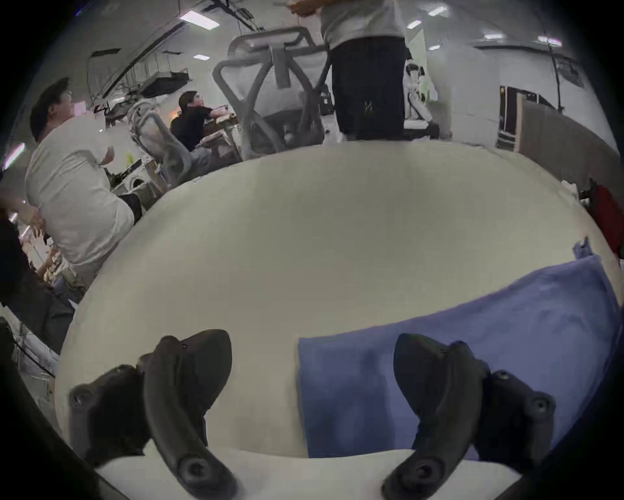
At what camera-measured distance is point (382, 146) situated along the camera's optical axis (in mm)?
533

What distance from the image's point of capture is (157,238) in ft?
1.216

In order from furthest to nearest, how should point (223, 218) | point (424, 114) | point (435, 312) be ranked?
point (424, 114), point (223, 218), point (435, 312)

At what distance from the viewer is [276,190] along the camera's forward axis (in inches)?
15.14

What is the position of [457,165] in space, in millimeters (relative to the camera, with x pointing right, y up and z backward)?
(389, 228, -363)

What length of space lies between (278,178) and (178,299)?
1.162 feet

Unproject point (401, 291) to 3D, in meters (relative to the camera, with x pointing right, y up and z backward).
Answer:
(0.085, -0.039, -0.161)

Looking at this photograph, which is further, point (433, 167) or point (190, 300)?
point (433, 167)

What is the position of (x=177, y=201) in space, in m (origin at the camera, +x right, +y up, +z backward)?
(-0.499, 0.180, -0.552)

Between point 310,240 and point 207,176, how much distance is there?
71.7 cm

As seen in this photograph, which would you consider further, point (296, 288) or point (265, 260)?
point (265, 260)

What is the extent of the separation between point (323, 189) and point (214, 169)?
1.211m

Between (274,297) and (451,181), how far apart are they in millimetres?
405

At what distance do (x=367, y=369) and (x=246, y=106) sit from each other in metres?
0.923

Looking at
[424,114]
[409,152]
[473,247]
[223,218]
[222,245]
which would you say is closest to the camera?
[473,247]

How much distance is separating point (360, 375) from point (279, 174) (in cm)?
47.1

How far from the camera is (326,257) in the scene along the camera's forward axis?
0.212 metres

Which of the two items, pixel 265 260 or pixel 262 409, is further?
pixel 265 260

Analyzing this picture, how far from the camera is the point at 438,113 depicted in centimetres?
200.6

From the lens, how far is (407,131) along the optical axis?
1.995 meters

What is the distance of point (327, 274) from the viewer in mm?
194

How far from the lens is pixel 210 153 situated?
1.099 metres

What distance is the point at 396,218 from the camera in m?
0.242
